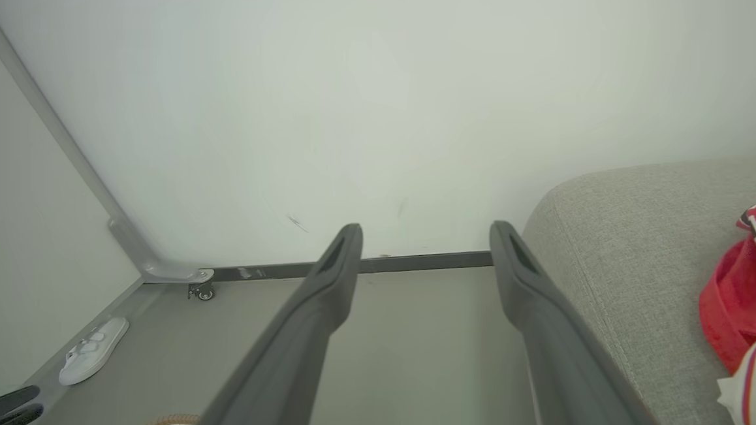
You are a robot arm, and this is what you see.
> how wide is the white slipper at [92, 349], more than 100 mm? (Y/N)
N
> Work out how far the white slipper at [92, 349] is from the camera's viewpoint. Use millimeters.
The camera is 695 mm from the white slipper at [92, 349].
